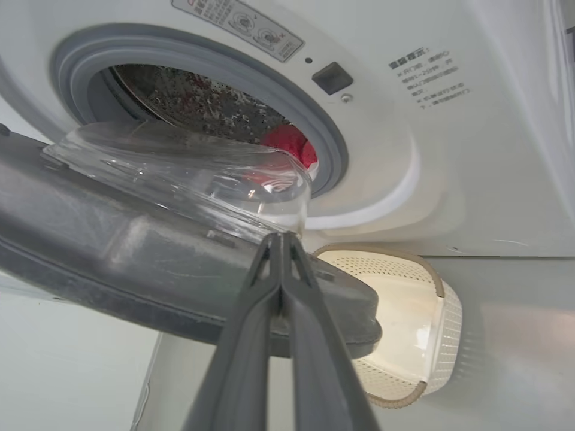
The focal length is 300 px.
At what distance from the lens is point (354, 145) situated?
30.6 cm

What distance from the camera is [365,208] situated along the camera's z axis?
42.7 centimetres

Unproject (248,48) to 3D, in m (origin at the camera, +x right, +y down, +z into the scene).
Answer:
(-0.030, -0.127, 0.233)

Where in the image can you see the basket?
[444, 324]

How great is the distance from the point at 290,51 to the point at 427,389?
0.517 m

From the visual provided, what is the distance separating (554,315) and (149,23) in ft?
2.001

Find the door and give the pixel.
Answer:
(94, 239)

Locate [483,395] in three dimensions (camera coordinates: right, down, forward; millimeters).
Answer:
(297, 274, 440)

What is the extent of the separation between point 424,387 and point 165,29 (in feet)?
1.882

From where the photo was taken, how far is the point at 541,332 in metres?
0.432

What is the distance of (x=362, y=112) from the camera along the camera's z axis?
0.261m

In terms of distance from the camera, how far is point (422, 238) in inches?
17.19

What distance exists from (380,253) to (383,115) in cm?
30.4

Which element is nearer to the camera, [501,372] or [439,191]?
[439,191]

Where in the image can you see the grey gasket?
(326, 126)

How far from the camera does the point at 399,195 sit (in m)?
0.360

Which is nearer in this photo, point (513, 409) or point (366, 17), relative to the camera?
point (366, 17)

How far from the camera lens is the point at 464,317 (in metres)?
0.509

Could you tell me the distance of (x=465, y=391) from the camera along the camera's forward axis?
458 millimetres

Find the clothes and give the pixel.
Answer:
[291, 141]

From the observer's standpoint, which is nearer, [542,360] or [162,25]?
[162,25]
